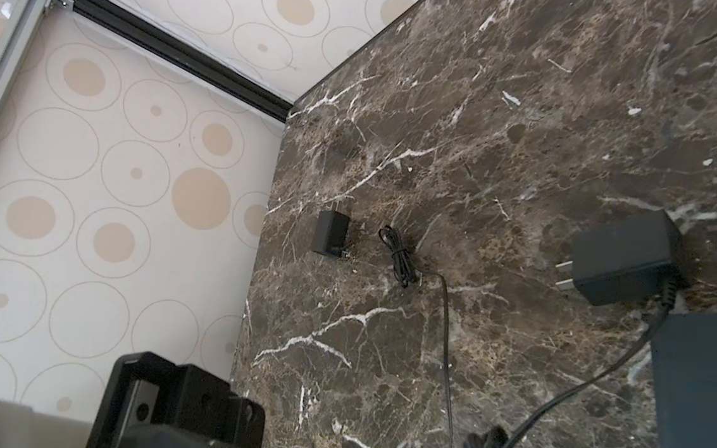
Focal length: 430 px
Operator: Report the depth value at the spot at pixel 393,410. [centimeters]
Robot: Roughly 36.8 centimeters.
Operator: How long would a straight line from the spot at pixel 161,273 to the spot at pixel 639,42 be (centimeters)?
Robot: Roughly 66.6 centimeters in a straight line.
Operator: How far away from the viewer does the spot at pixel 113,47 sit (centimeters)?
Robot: The camera is 68.7 centimeters from the spot at pixel 113,47.
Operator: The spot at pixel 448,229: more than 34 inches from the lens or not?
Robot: No
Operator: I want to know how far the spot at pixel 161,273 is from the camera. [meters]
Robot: It's roughly 0.680 meters from the lens.
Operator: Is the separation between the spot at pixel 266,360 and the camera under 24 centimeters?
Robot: No
